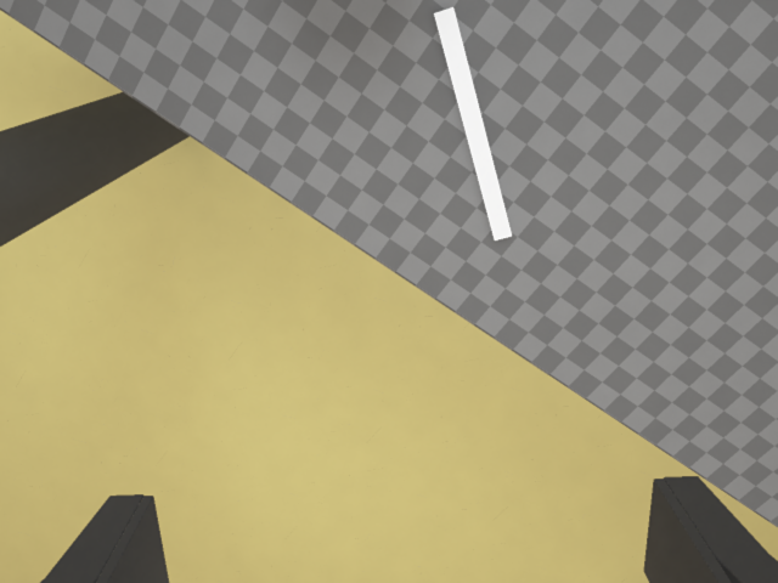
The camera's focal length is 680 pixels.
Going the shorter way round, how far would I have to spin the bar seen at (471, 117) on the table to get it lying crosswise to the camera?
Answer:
73°
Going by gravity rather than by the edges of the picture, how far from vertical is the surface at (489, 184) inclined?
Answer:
90°
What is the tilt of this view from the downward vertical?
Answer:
24°
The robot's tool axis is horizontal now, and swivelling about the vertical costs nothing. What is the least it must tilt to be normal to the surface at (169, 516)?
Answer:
90°
